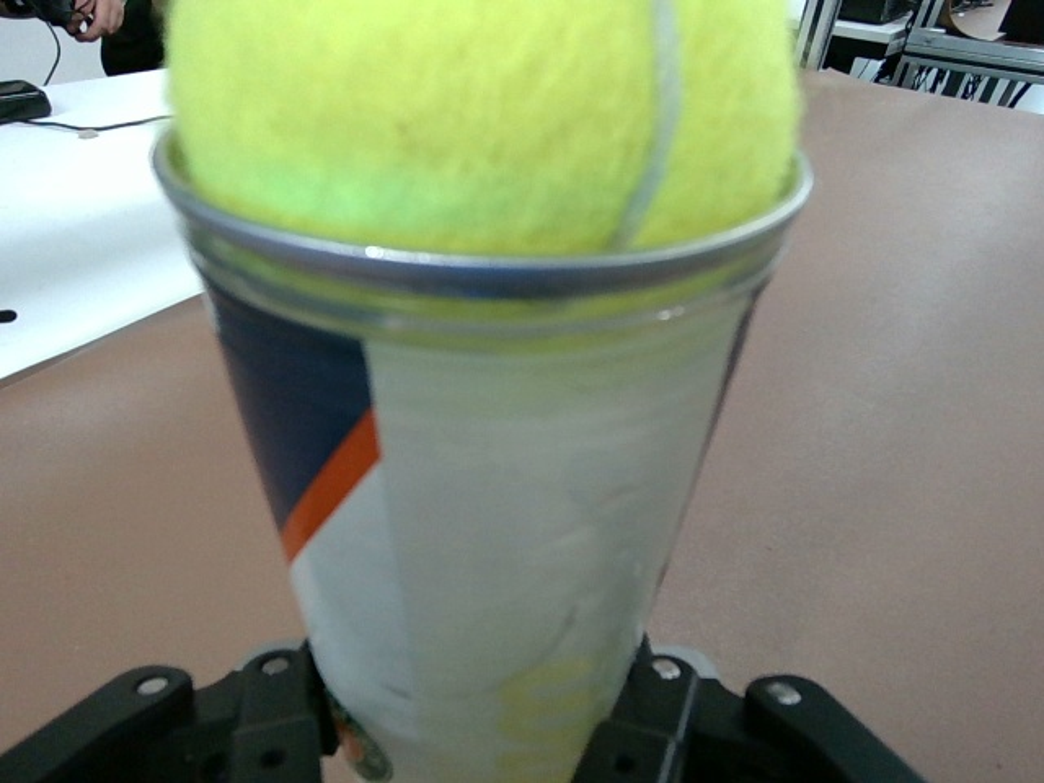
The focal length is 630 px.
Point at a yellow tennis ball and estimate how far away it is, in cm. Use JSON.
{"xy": [447, 126], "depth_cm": 5.9}
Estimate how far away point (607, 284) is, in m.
0.066
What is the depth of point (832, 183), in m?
0.665
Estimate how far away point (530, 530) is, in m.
0.082
